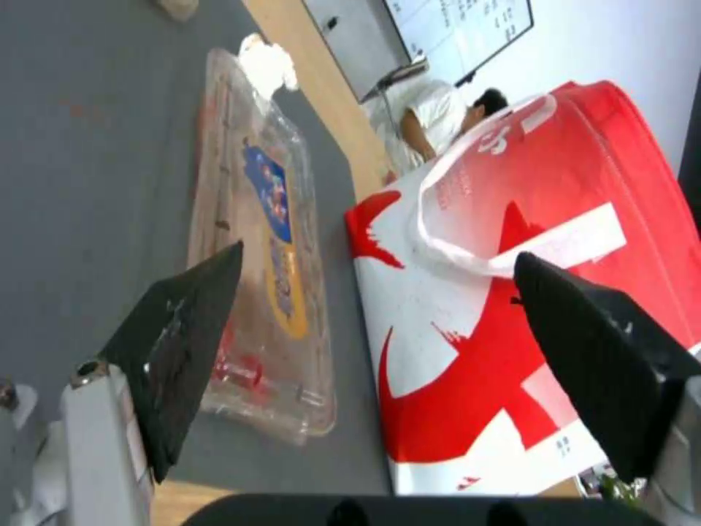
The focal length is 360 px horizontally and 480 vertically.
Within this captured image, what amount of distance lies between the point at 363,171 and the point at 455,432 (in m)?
0.42

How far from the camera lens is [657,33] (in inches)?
97.24

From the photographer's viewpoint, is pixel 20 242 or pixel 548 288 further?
pixel 20 242

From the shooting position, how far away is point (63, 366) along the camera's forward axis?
5.57 inches

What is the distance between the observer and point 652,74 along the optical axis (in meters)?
2.59

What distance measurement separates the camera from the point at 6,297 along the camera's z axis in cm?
13.3

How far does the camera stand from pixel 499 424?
0.30 m

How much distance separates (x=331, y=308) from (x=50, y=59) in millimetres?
250

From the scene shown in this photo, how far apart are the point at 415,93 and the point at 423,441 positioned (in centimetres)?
177.8

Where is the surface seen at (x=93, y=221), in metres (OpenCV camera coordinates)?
(-0.126, -0.014, 0.172)

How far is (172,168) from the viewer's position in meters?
0.23

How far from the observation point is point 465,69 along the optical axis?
2.83m

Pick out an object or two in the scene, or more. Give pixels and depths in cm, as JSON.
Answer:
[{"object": "tray", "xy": [271, 242], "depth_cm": 27.3}]

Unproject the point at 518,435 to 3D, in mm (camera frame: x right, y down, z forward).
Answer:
(140, 109, 293)

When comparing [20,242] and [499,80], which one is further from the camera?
[499,80]

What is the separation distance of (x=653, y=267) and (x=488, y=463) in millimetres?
168

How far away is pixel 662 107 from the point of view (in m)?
2.70

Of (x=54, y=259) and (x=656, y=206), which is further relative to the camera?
(x=656, y=206)
